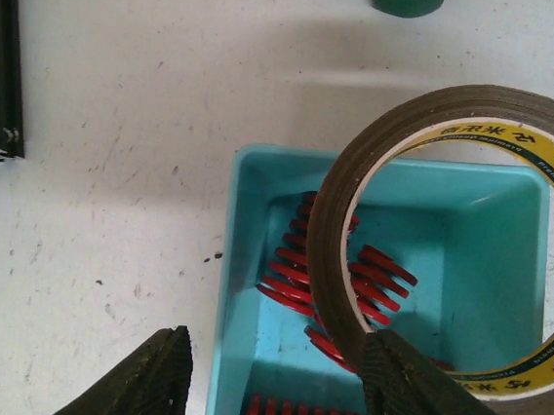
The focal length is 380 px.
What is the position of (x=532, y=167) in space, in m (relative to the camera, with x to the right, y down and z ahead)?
(0.085, -0.013, 0.125)

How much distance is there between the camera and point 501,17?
0.686 ft

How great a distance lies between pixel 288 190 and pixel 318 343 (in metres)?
0.071

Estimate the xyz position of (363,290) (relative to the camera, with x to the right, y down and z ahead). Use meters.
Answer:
(0.037, 0.036, 0.163)

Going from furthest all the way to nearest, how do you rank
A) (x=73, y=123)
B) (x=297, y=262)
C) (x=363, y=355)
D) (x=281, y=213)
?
(x=73, y=123), (x=281, y=213), (x=297, y=262), (x=363, y=355)

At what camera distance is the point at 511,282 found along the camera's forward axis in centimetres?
13.4

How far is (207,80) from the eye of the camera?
21.5 cm

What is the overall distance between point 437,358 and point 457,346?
22 mm

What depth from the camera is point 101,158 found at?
0.702 ft

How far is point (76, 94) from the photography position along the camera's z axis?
0.220 metres

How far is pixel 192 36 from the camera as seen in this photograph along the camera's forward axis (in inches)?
8.64

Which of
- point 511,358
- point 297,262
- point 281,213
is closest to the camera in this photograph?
point 511,358

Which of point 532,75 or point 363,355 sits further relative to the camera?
point 532,75

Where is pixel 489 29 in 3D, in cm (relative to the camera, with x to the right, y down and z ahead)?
(11.6, -9.8, 20.9)

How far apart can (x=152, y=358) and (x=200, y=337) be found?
12.7cm

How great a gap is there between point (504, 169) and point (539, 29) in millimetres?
134

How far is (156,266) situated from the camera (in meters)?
0.204

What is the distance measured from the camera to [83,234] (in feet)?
0.685

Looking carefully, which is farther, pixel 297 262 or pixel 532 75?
pixel 532 75

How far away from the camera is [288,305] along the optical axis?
0.165m

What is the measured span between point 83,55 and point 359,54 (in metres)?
0.159

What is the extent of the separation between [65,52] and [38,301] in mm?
144

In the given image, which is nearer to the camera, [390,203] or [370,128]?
[370,128]
